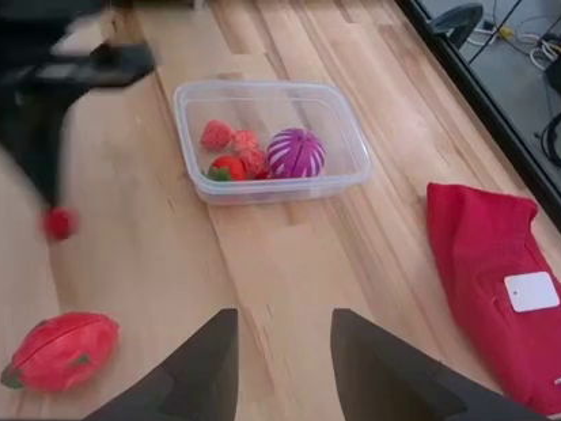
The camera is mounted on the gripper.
Would the gripper have to move left or right to meet the large red oval fruit? Tell me briefly. Answer: From what I can see, left.
Would the gripper have to move left or right to meet the red cloth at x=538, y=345? Tell me briefly. Answer: From what I can see, right.
Going 400 mm along the direction the fingers point: short of the red cloth still? Answer: no
How much further along its pointing direction must the tool tip go to reach the level of the large red oval fruit? Tell me briefly. Answer: About 146 mm, forward only.
How far above or below the gripper's pointing line is the red cloth in the wrist camera image? Tell me briefly. Answer: Around 170 mm down, I think.
In the wrist cam view, is the large red oval fruit up or down from where the gripper points, and by how much? Tell me briefly. Answer: Roughly 101 mm down.
